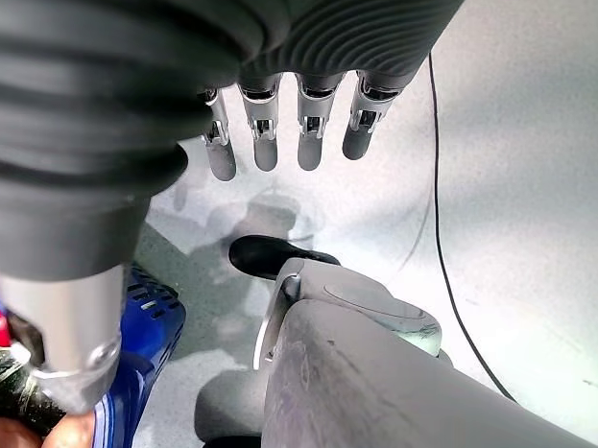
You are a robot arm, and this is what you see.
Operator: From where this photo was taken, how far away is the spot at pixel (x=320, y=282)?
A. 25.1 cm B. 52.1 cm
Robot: A. 25.1 cm
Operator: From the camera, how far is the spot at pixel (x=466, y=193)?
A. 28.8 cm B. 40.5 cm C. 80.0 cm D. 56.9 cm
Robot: D. 56.9 cm
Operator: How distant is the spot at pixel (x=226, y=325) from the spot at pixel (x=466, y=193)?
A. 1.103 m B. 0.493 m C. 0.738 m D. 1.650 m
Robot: B. 0.493 m
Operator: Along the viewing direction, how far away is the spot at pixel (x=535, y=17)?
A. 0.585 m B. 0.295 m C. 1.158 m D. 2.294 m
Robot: A. 0.585 m
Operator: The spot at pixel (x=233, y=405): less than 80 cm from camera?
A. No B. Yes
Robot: B. Yes
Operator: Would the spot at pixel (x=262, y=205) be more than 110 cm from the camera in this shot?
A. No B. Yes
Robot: A. No
